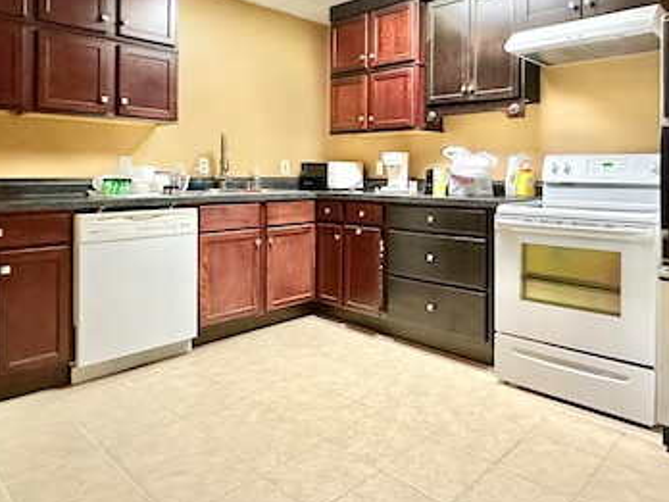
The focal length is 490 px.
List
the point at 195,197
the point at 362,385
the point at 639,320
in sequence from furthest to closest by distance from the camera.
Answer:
the point at 195,197 → the point at 362,385 → the point at 639,320

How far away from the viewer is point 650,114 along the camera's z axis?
2.52m

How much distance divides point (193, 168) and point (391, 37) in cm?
181

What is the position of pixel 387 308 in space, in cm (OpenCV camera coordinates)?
(38, 36, 343)

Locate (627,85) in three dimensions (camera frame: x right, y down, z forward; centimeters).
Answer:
(174, -97, 259)

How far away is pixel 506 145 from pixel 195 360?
2.44 meters

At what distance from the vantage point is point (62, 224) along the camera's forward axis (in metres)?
2.85

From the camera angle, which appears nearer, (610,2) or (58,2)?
(610,2)

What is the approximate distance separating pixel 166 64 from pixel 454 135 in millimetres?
2081

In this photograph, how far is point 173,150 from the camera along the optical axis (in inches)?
150

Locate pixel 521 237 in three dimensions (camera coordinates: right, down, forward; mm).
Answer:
(1000, -78, 2516)

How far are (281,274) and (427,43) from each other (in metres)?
1.99

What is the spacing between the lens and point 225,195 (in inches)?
135

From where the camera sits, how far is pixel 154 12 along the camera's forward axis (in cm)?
326

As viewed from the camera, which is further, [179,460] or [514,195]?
[514,195]

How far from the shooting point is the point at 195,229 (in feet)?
10.8

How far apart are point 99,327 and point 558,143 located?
2.90 meters

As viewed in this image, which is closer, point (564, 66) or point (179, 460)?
point (179, 460)

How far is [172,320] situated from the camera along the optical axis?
3.26 meters

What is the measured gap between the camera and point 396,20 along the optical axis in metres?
3.49

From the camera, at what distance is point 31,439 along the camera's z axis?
246 cm

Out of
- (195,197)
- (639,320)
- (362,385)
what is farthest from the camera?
(195,197)

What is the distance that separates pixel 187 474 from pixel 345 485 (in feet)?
1.98
